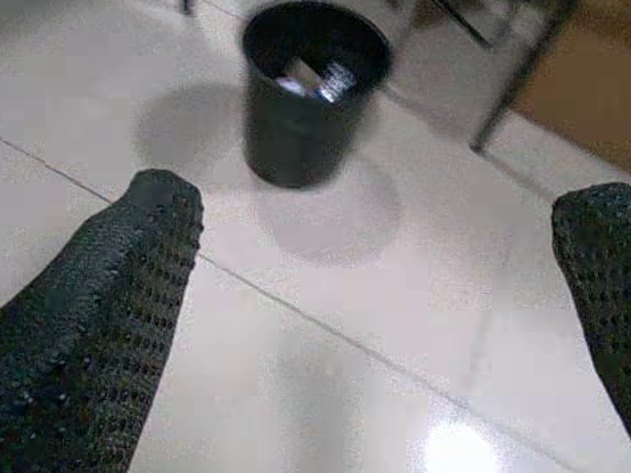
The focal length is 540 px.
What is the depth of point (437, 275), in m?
0.90
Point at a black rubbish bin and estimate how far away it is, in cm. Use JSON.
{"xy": [299, 136], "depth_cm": 82.6}
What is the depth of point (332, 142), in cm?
85.2
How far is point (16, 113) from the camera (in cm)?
92.2
